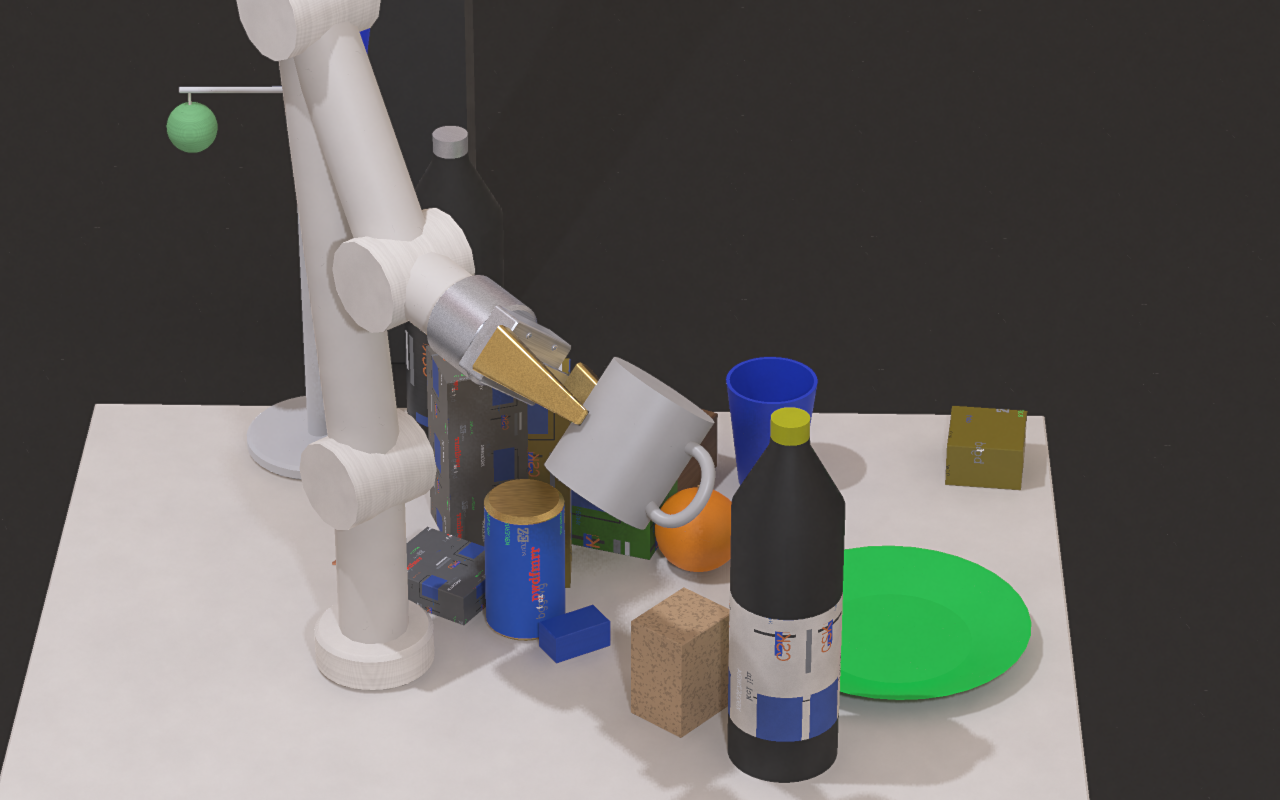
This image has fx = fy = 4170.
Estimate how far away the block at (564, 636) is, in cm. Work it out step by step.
Real size ~ 6.2 cm
Opposite edges: (539, 645), (610, 622)
Size in pixels = sqrt((610 - 539)**2 + (645 - 622)**2) = 75 px
Depth = focal length * real size / size in pixels = 4170 * 6.2 / 75 = 344.7 cm
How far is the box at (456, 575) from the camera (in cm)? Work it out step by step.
Real size ~ 6.4 cm
Opposite edges: (407, 576), (484, 575)
Size in pixels = sqrt((484 - 407)**2 + (576 - 575)**2) = 77 px
Depth = focal length * real size / size in pixels = 4170 * 6.4 / 77 = 346.6 cm
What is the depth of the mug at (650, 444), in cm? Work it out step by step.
Real size ~ 10.0 cm
Opposite edges: (607, 511), (682, 396)
Size in pixels = sqrt((682 - 607)**2 + (511 - 396)**2) = 137 px
Depth = focal length * real size / size in pixels = 4170 * 10.0 / 137 = 304.4 cm
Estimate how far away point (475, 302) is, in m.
3.123
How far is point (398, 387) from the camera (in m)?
5.098
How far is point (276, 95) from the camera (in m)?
5.765
